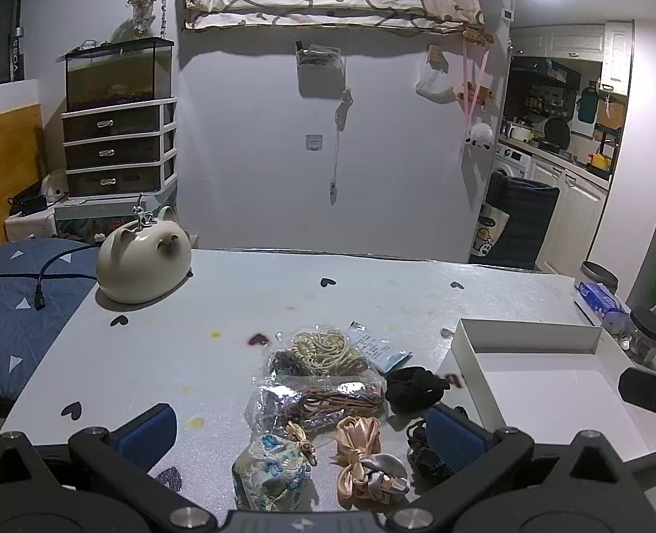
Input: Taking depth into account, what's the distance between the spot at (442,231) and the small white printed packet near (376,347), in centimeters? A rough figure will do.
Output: About 103 cm.
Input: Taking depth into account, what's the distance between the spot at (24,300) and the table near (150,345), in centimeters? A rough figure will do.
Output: About 50 cm.
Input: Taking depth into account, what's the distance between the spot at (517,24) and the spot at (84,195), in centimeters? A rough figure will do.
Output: About 338 cm.
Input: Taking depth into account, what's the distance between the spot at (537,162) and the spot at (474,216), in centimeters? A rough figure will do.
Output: About 157 cm.
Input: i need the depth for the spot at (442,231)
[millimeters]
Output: About 1428 mm.
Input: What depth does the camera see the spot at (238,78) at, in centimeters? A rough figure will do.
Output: About 112 cm.
